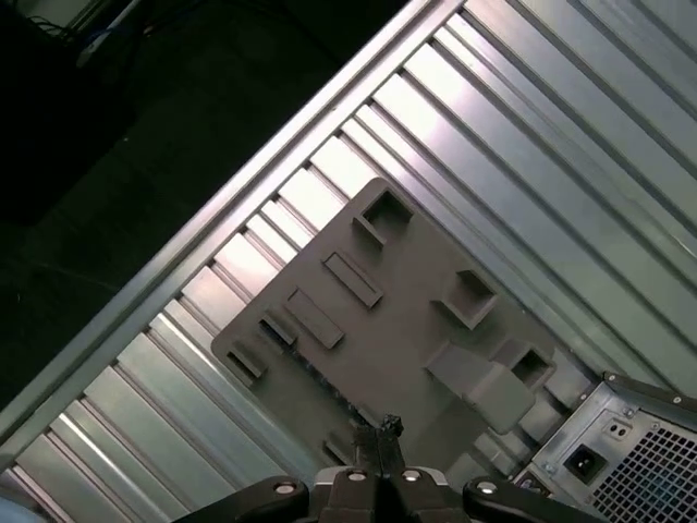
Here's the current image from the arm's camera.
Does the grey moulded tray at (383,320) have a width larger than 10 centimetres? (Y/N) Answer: Y.
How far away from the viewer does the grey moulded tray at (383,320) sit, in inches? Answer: Looks like 14.4 inches.
